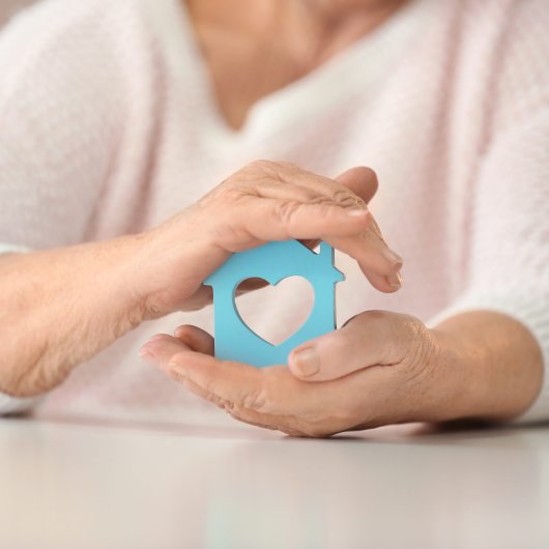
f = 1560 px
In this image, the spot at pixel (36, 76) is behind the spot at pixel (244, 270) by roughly 35.3 cm.
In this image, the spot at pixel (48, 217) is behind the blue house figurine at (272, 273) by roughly 32.1 cm.
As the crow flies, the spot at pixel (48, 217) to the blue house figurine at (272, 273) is 36.7 cm.
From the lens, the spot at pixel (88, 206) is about 127.2 cm away.
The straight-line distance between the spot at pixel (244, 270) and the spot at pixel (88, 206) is 41.1 cm.
